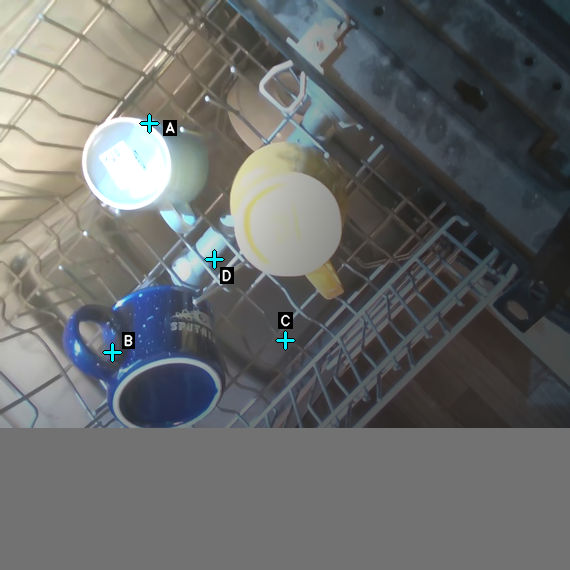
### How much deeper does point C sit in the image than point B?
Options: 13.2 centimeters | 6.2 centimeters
13.2 centimeters

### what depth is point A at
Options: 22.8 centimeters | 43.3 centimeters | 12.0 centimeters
43.3 centimeters

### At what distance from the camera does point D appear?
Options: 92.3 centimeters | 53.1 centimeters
53.1 centimeters

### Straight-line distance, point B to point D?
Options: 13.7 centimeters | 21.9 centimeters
13.7 centimeters

